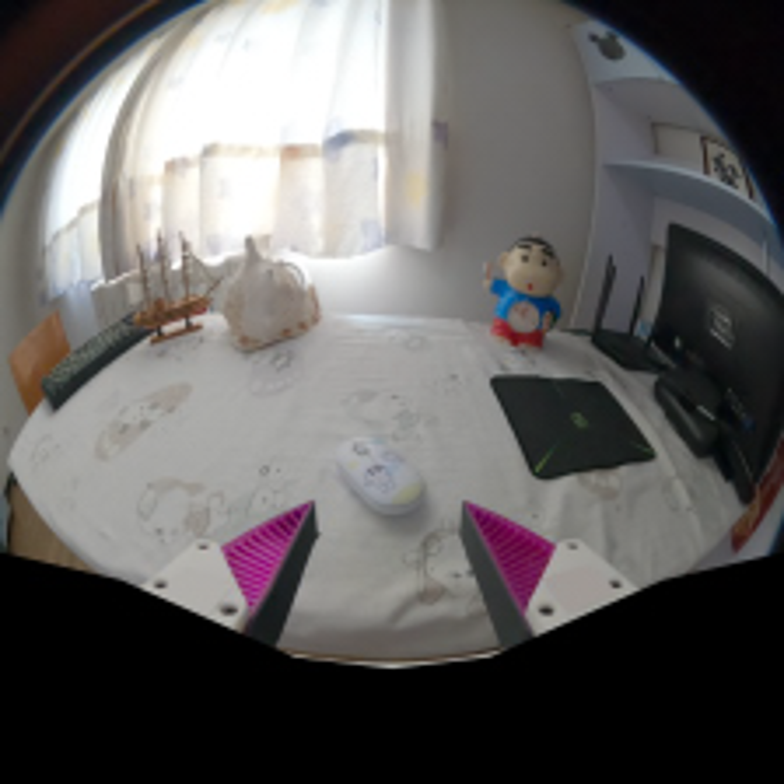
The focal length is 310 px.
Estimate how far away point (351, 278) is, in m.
0.86
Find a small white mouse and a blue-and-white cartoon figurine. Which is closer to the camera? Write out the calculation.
Small white mouse: at (372, 467), depth ≈ 28.5 cm
Blue-and-white cartoon figurine: at (526, 309), depth ≈ 53.1 cm
Compare the depths: 28.5 < 53.1
Closer: small white mouse
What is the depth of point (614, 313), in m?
0.80
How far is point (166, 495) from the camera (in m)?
0.24
